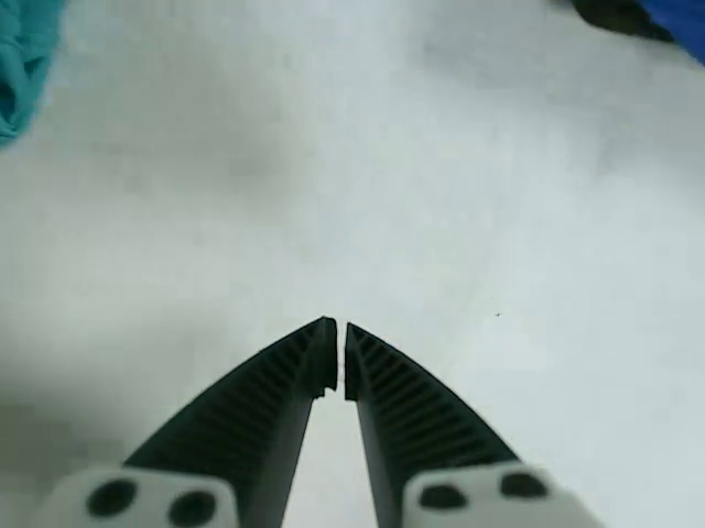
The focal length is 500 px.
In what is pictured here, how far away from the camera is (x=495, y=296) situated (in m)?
0.19

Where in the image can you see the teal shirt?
[21, 56]

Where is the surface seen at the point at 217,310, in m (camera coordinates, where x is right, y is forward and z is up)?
(-0.053, 0.180, -0.017)

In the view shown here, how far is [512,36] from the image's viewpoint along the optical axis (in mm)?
167

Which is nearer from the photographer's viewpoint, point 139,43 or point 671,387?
point 139,43

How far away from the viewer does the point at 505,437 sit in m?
0.20

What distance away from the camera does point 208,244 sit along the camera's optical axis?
174 millimetres

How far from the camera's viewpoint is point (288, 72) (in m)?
0.16

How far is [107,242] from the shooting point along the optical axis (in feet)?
0.56

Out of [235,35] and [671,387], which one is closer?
[235,35]

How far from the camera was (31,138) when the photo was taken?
0.16m

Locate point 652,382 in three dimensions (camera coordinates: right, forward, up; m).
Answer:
(0.117, 0.201, -0.048)

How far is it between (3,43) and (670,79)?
221 millimetres

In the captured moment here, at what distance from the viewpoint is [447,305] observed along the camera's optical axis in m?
0.19

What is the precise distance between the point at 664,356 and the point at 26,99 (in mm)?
248

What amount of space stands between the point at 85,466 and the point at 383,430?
153 mm

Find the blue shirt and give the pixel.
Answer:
[678,17]

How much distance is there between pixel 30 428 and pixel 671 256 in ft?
0.82
